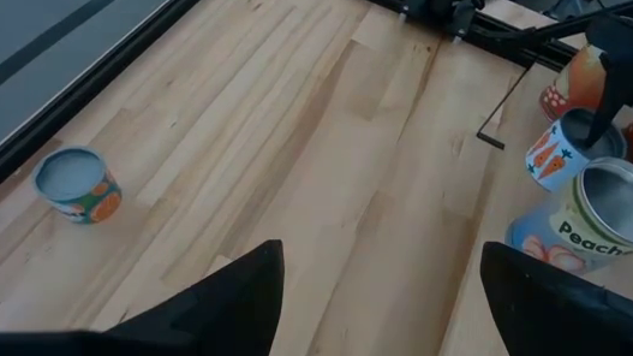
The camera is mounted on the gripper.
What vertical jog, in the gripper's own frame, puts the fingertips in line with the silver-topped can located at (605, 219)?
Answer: down by 5.0 cm
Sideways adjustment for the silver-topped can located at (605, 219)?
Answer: right by 16.1 cm
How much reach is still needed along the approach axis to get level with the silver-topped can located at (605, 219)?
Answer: 14.5 cm
